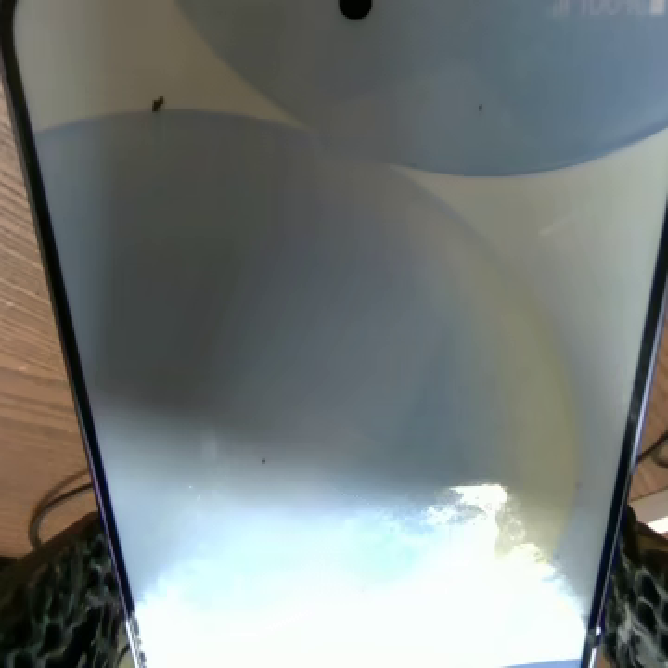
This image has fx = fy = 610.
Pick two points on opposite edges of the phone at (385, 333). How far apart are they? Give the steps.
Physical size ≈ 7.1 cm
Edge pixels: (60, 333), (657, 333)
Size in pixels = 657 - 60 = 597 px
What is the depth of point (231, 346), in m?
0.07
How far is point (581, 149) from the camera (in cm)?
6.3
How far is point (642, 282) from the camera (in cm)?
6.9
